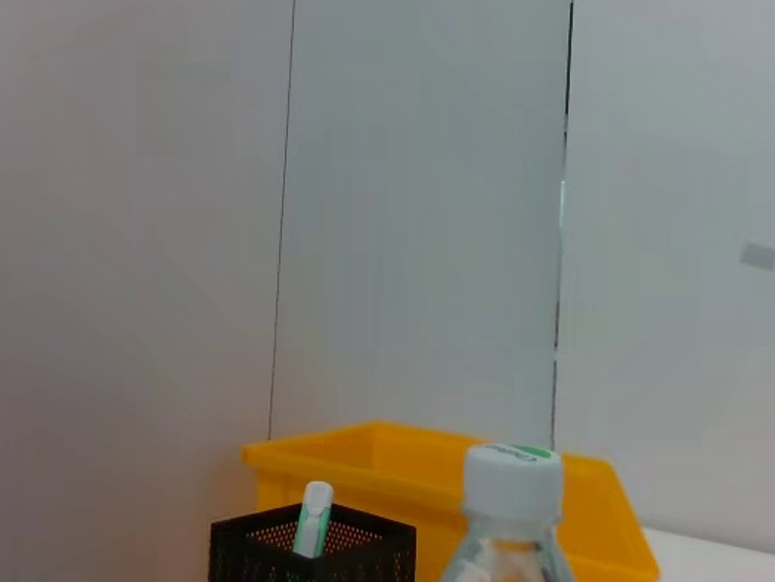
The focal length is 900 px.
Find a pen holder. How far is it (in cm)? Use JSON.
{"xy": [368, 548], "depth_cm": 41.4}
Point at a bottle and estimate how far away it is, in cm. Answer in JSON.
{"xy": [512, 504], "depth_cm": 27.6}
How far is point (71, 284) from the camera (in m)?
0.485
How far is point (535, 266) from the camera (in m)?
0.917
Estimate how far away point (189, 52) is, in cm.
54.8
